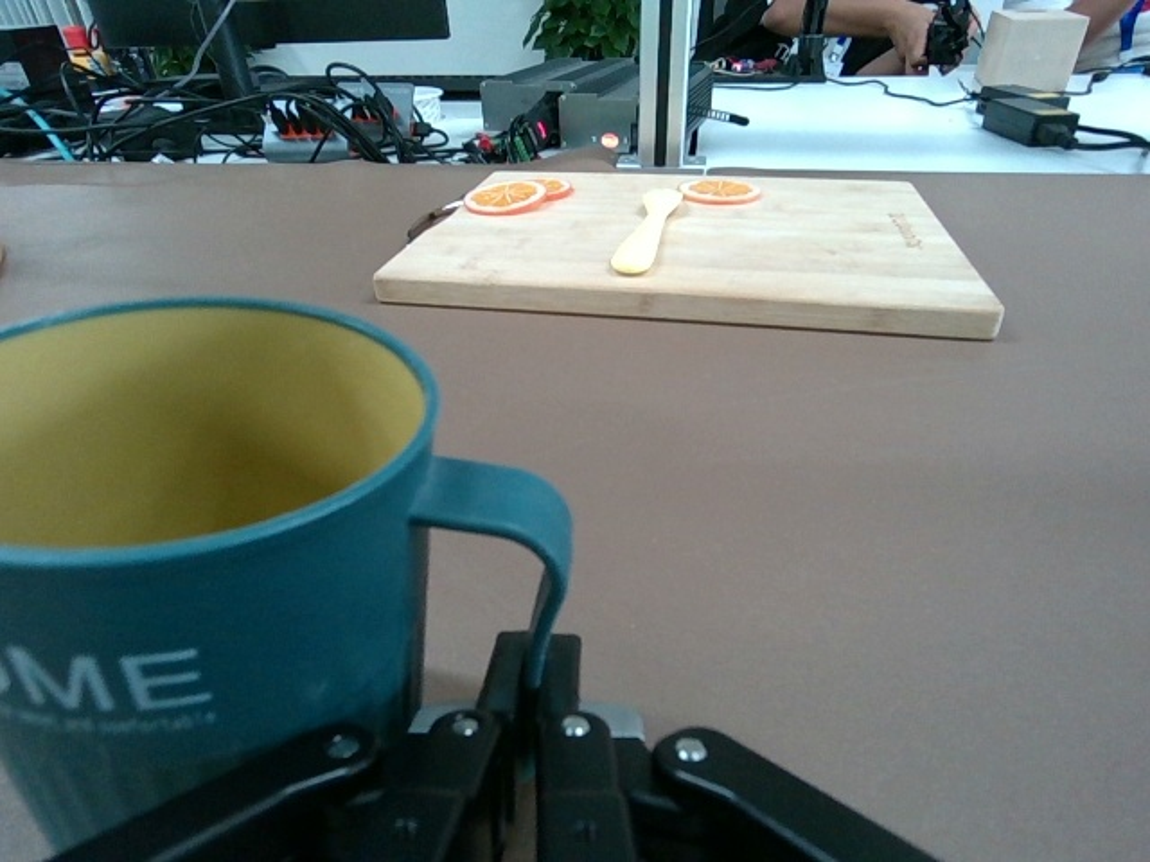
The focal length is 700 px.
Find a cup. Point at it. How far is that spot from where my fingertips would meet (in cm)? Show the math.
Where the fingertips would meet: pixel (536, 701), depth: about 16.4 cm
Cup: pixel (225, 485), depth: about 14.9 cm
Ahead = object depth - fingertip depth = 14.9 - 16.4 = -1.5 cm
Right of the fingertips: about -6.6 cm
Down from the fingertips: about -5.2 cm
Total distance = sqrt(ahead^2 + right^2 + down^2) = sqrt((-1.5)^2 + (-6.6)^2 + (-5.2)^2) = 8.5 cm
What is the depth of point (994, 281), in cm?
40.7
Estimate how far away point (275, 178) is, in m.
0.653
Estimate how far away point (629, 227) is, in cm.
44.9
